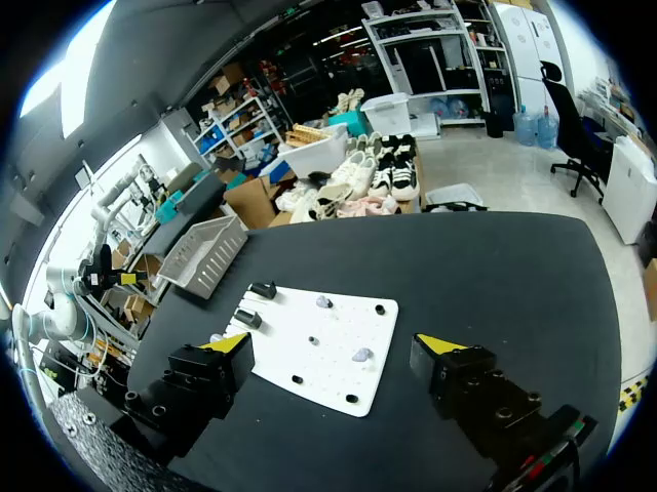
Query: Which is nearer to the camera, would you say: the spot at pixel (313, 117) or the spot at pixel (261, 426)?
Result: spot at pixel (261, 426)
Query: Say which is nearer to the lens: the spot at pixel (338, 140) or the spot at pixel (211, 107).
Result: spot at pixel (338, 140)
Query: Range to the spot at pixel (286, 349)? In mm, please. Just the number.
Result: 294
Query: Who is nearer to the camera, the spot at pixel (369, 382) or the spot at pixel (322, 98)?
Result: spot at pixel (369, 382)
